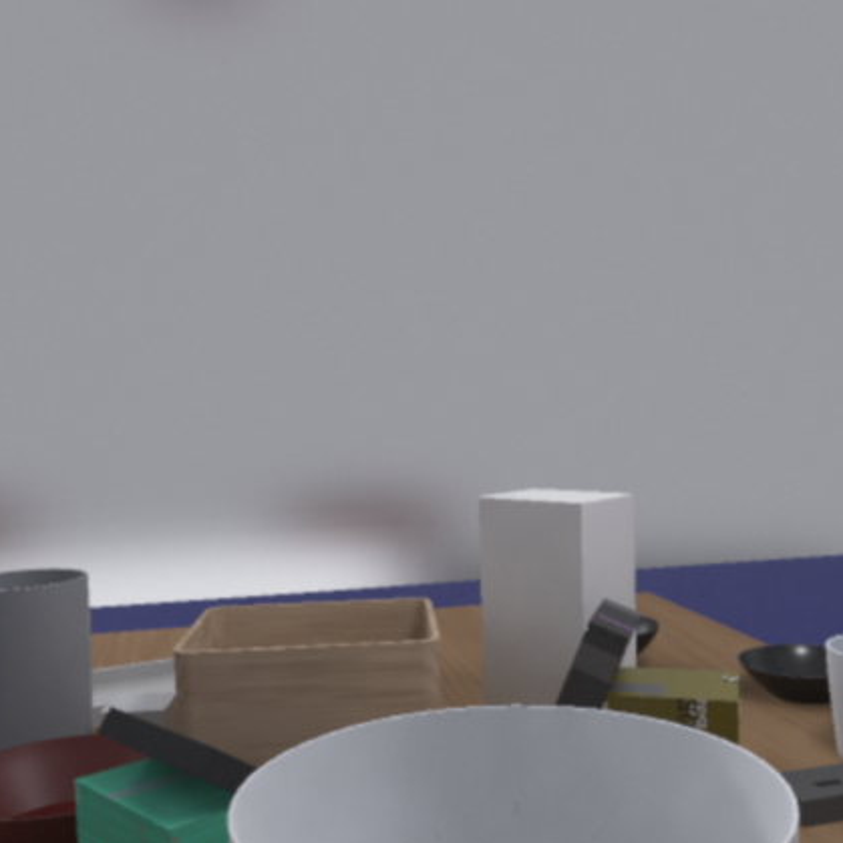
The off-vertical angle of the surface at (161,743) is 35°.
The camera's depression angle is 1°.
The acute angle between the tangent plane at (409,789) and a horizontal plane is 86°.
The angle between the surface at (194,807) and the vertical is 90°.
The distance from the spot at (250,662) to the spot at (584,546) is 10 in.
